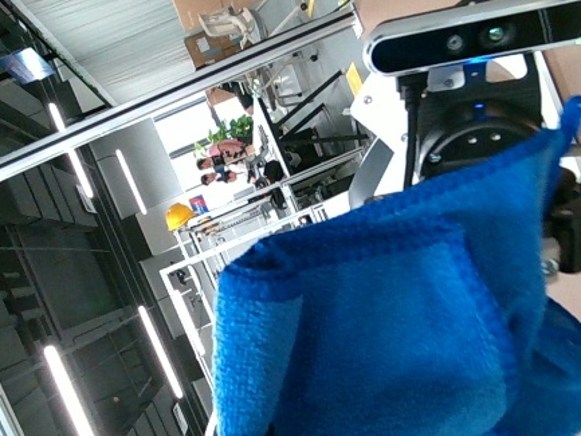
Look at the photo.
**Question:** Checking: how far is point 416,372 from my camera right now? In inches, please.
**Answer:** 6.1

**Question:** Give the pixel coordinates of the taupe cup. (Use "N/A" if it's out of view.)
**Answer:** N/A

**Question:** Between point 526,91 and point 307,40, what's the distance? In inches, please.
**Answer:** 39.7

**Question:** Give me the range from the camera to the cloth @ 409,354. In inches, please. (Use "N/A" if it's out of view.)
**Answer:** 6.1

